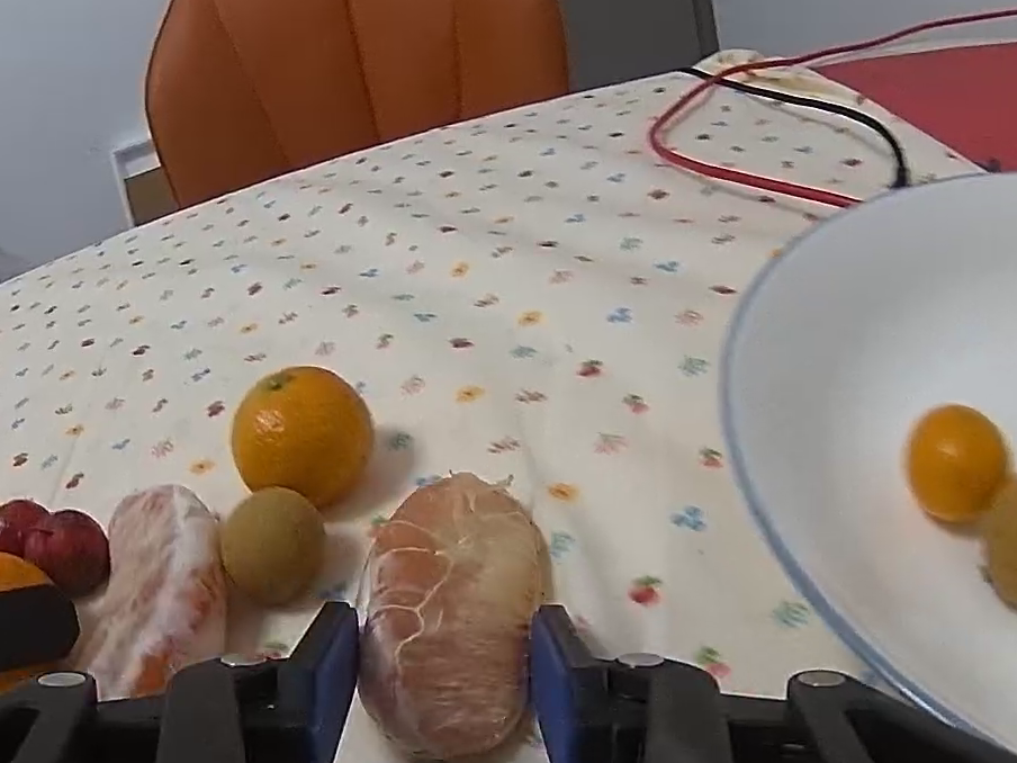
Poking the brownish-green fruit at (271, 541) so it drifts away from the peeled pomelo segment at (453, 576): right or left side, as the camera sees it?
Right.
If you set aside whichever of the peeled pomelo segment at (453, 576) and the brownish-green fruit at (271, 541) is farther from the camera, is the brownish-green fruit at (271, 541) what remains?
No.
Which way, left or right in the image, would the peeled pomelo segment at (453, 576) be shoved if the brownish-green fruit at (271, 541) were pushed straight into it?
Right.
